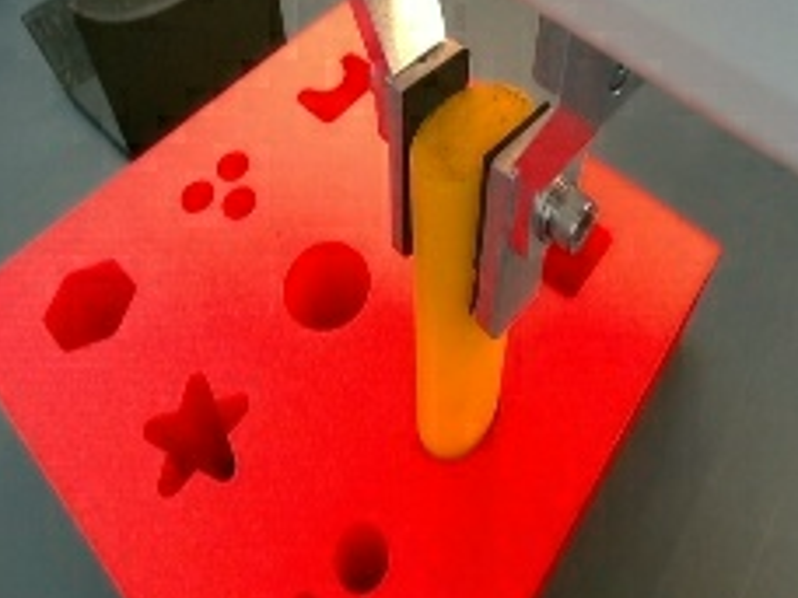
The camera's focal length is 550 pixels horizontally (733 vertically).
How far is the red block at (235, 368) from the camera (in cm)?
20.9
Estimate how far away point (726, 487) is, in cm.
23.7
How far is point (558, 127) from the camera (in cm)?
10.3
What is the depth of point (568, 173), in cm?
11.2
